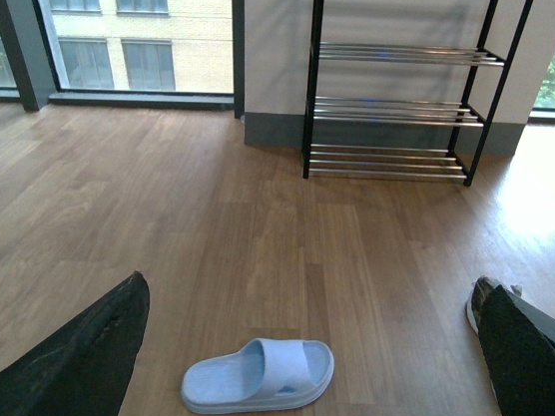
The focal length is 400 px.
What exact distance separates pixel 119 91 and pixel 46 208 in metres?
0.985

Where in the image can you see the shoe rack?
(406, 78)

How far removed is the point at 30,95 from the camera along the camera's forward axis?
5.280 feet

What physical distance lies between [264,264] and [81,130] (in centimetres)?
100.3

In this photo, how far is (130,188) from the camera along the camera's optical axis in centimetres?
110.1

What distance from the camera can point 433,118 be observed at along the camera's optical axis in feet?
4.402

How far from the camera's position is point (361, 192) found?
1.115 m

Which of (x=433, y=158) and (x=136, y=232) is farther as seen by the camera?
(x=433, y=158)

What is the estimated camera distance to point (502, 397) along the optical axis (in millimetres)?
90

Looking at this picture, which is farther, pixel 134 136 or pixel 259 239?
pixel 134 136

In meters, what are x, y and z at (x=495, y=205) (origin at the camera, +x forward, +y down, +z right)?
(1.068, -0.008, 0.583)

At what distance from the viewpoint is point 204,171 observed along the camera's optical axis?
1.199m

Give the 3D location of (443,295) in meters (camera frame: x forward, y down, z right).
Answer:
(0.785, 0.172, 0.326)

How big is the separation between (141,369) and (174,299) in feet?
0.489

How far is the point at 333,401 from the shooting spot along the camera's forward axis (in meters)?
0.602

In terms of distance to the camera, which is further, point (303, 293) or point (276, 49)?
point (276, 49)

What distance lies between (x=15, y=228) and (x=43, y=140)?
0.549 metres

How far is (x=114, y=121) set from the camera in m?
1.535
